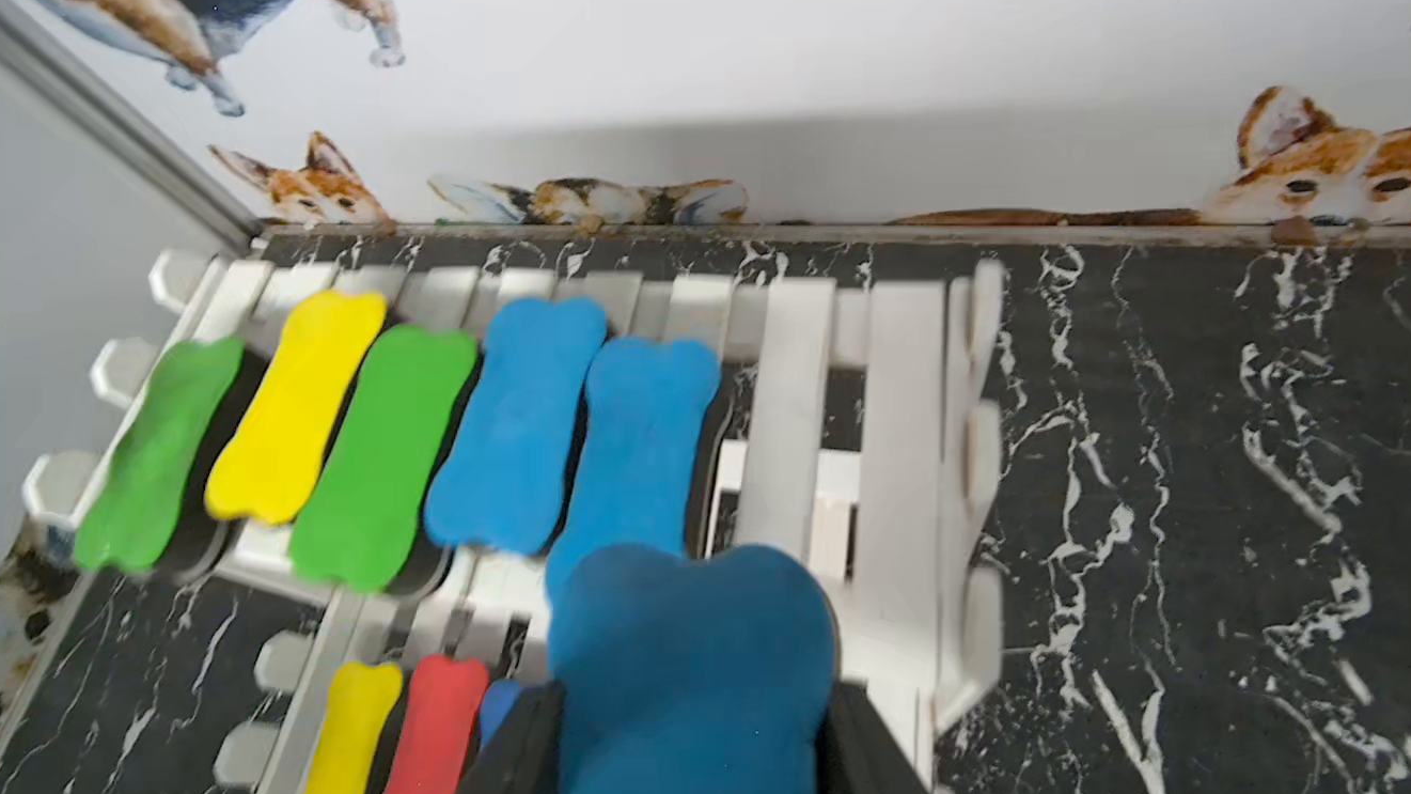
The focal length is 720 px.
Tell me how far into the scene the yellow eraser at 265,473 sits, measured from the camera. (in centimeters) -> 20.9
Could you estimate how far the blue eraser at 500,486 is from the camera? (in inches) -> 7.4
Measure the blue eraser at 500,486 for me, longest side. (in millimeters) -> 67
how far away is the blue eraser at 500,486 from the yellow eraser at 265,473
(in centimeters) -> 7.7
